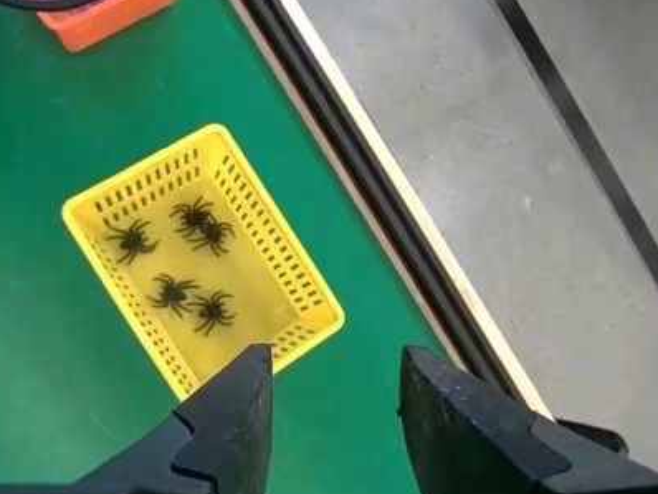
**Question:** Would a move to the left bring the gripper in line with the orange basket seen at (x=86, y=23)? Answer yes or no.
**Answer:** yes

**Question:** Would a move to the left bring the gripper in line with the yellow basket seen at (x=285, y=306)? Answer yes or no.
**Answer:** yes

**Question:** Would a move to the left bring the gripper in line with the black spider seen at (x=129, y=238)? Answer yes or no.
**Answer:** yes

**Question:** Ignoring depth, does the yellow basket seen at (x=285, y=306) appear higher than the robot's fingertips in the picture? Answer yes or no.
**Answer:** Yes.

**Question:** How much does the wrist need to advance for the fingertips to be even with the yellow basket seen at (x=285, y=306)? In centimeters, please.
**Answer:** Close to 26.3 cm.

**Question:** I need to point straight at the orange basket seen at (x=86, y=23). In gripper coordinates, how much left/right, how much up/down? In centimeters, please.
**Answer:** It's 14.6 cm left and 9.2 cm up.

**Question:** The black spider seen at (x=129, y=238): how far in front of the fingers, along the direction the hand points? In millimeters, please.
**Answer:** Approx. 260 mm.

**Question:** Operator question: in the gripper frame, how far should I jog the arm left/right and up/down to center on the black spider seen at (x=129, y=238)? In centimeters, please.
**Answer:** Move the gripper 12.6 cm left and 4.4 cm down.

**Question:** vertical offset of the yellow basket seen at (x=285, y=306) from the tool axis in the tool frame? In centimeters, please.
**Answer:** Shift 9.5 cm down.

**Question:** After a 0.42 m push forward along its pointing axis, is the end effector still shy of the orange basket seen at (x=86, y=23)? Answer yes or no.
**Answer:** no

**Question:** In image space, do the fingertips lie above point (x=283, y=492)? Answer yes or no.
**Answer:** Yes.

